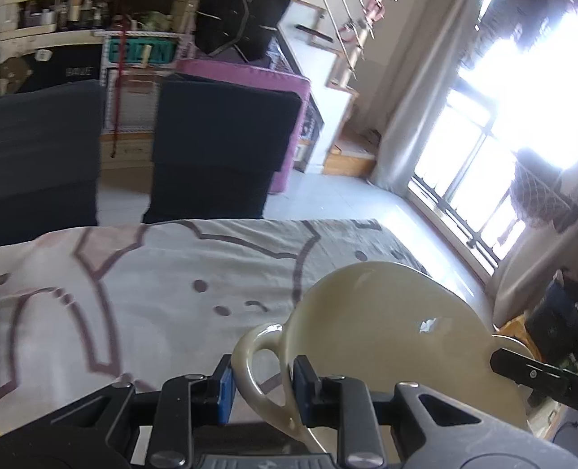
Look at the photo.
Who is nearer to the camera, point (478,288) or point (363,161)? -> point (478,288)
distance camera point (233,197) -> 1.02m
What's the depth to point (391,28)? -> 2.39m
Tell me the distance from the viewpoint to point (128,212). -> 1.56m
